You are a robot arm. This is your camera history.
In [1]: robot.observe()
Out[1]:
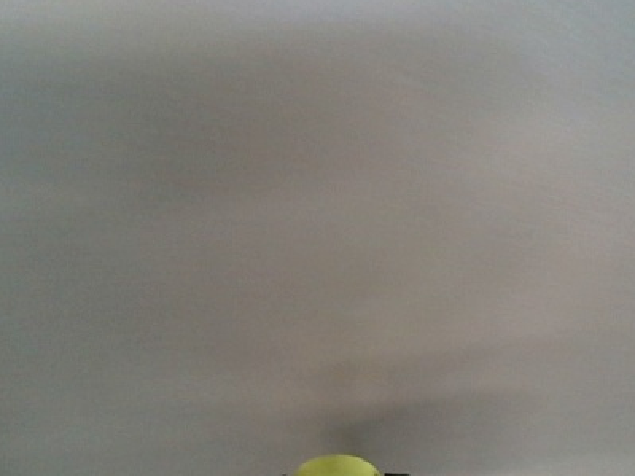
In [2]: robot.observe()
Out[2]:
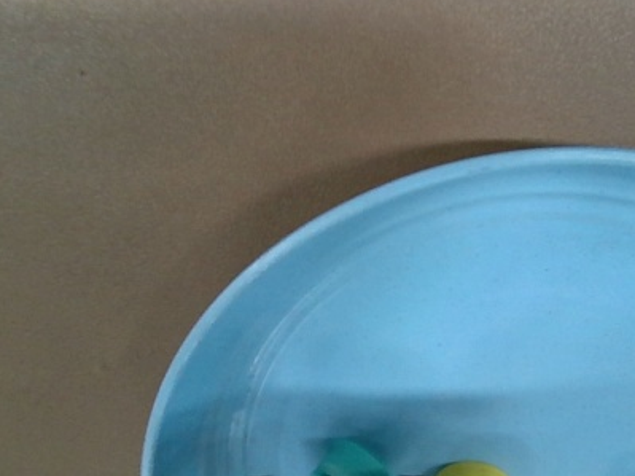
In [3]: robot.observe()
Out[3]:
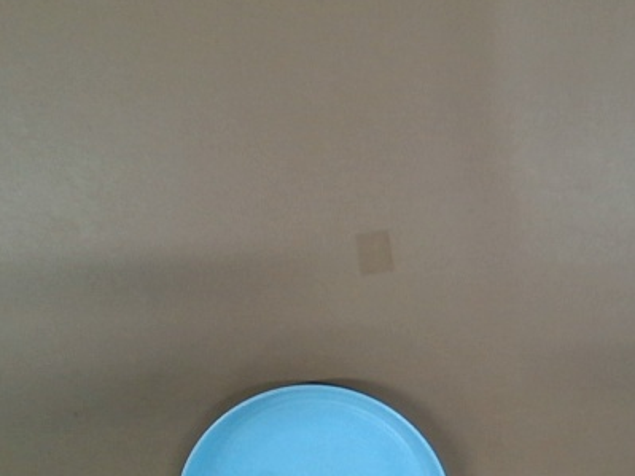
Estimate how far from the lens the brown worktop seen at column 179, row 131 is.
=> ~0.450 metres.
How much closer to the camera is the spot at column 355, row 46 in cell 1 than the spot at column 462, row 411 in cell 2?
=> 0.023 metres.
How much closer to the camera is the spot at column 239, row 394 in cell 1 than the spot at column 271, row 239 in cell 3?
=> 0.277 metres.
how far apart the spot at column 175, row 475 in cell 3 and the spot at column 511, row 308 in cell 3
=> ~0.279 metres.
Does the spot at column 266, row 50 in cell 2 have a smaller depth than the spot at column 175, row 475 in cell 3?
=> Yes.
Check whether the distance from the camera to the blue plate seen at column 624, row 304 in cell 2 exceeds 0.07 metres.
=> Yes.
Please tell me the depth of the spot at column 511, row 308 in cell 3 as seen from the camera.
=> ~0.429 metres.
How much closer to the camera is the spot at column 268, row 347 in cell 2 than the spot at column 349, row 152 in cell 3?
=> 0.279 metres.
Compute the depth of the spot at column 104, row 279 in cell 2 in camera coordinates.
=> ~0.165 metres.
